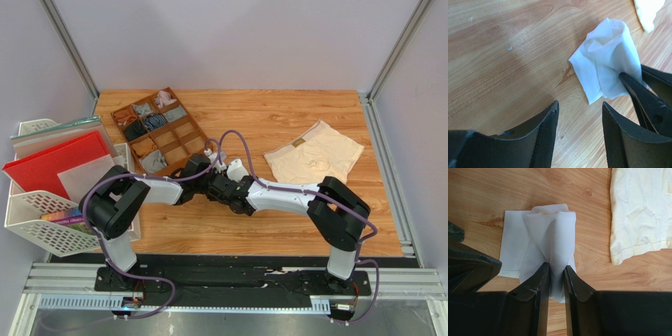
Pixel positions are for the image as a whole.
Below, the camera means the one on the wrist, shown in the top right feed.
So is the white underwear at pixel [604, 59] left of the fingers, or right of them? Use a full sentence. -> Relative to the gripper, the white underwear at pixel [604, 59] is on the right.
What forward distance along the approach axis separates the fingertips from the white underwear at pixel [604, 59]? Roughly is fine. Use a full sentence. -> The along-axis distance from the fingertips to the white underwear at pixel [604, 59] works out to 4 centimetres.
